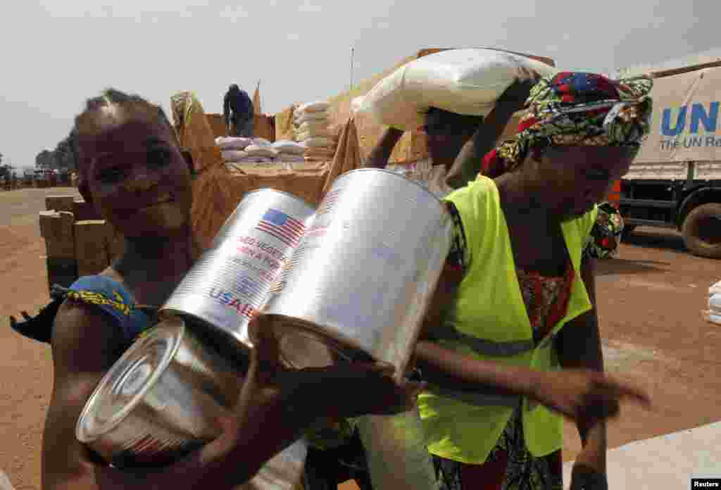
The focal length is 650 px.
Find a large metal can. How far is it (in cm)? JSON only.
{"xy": [360, 272], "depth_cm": 67.8}
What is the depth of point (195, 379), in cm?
67.4
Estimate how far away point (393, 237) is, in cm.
69.8
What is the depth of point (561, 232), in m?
0.929
